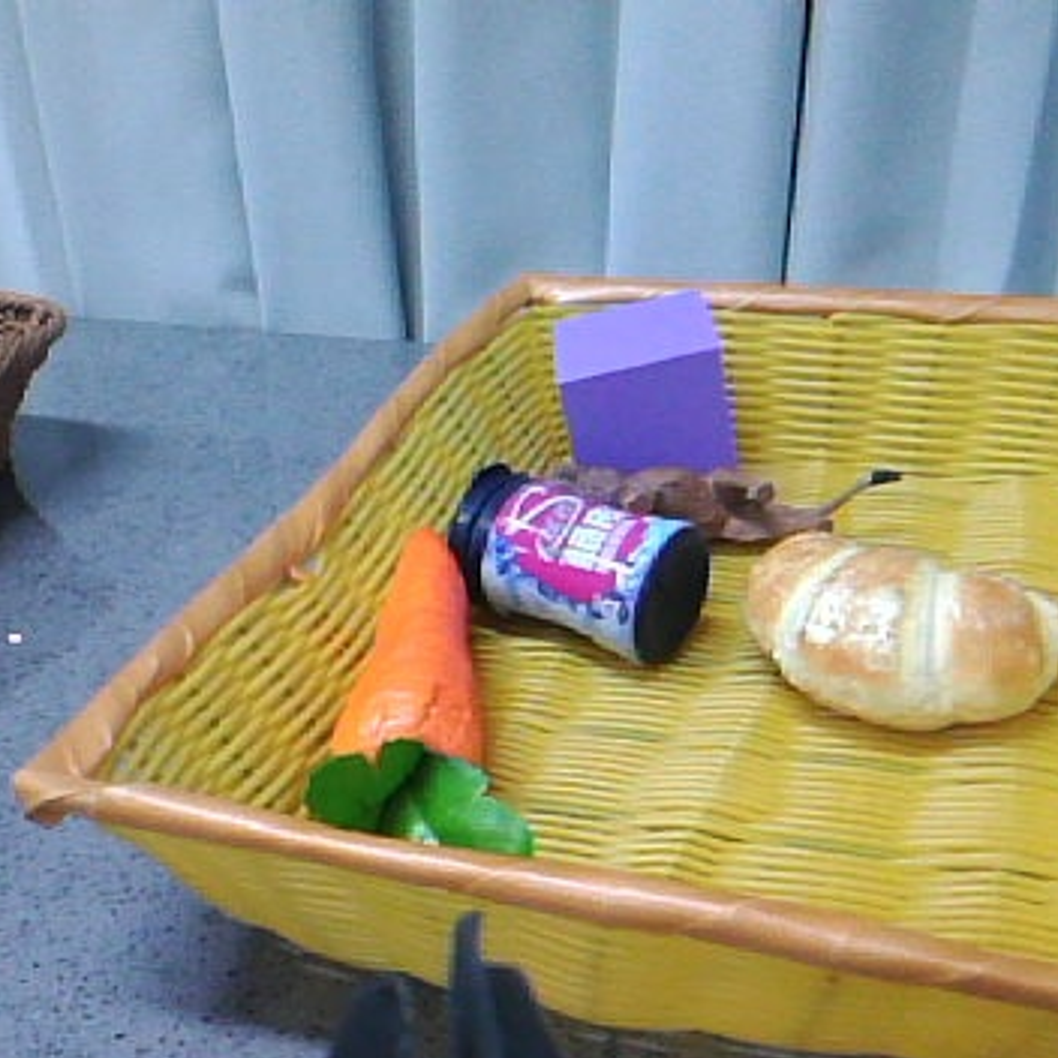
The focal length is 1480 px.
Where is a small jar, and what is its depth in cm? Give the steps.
Pixel: (554, 554)
Opposite edges: (452, 521), (703, 605)
Size in the image = √((703 − 452)² + (605 − 521)²) = 265 px
True size ≈ 8.9 cm
Distance = focal length × true size / size in the image = 1480 × 8.9 / 265 = 49.7 cm
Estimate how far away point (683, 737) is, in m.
0.453
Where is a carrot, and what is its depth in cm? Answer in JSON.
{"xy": [413, 692], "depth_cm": 39.8}
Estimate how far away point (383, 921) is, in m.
0.332
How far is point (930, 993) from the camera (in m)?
0.280
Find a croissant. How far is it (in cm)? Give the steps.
Pixel: (900, 638)
Opposite edges: (749, 590), (1050, 683)
Size in the image = √((1050 − 749)² + (683 − 590)²) = 315 px
True size ≈ 9.2 cm
Distance = focal length × true size / size in the image = 1480 × 9.2 / 315 = 43.2 cm
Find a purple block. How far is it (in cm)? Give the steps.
Pixel: (641, 362)
Opposite edges: (564, 403), (721, 376)
Size in the image = √((721 − 564)² + (403 − 376)²) = 159 px
True size ≈ 5.7 cm
Distance = focal length × true size / size in the image = 1480 × 5.7 / 159 = 53.1 cm
